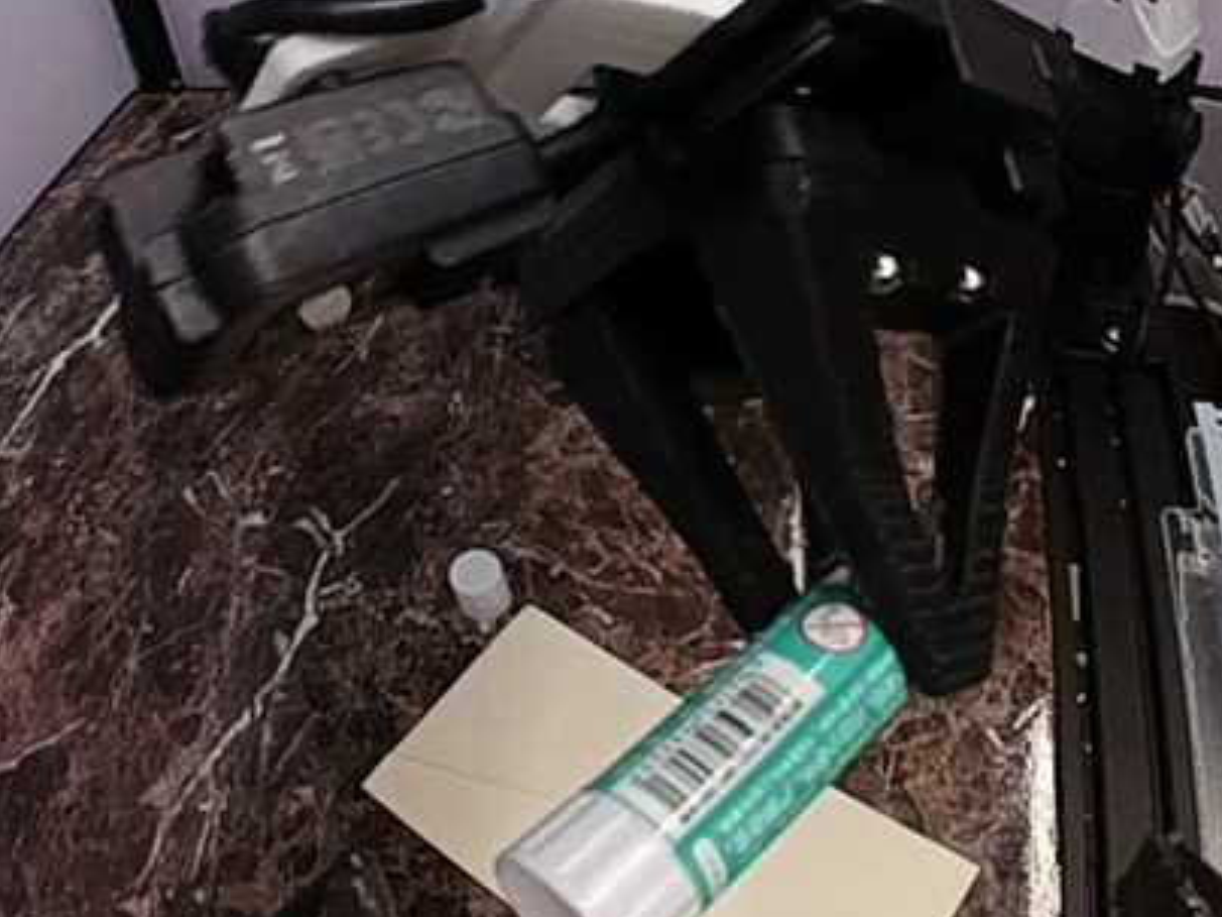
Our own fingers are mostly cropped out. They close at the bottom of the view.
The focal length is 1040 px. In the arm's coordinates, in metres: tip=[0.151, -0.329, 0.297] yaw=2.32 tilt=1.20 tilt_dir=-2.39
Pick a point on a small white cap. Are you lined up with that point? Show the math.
Small white cap: at (591, 882)
Going straight down, the gripper lands: below the image
Gap right in the image ≈ -0.020 m
Gap up in the image ≈ 0.008 m
Image right, in the arm's axes = (cos(yaw), sin(yaw)) = (cos(2.32), sin(2.32)) = (-0.681, 0.732)
Image up, in the arm's axes = (-sin(yaw), cos(yaw)) = (-0.732, -0.681)
Move = gap right × image right + gap up × image up = -0.020 × (-0.681, 0.732) + 0.008 × (-0.732, -0.681) = (0.008, -0.020) m
Goal = tip + move = (0.151, -0.329) + (0.008, -0.020) = (0.159, -0.349) m
Length of the move = √(0.008² + (-0.020)²) = 0.022 m
Lined up (within 0.02 m)? 0.022 ≥ 0.02, so no
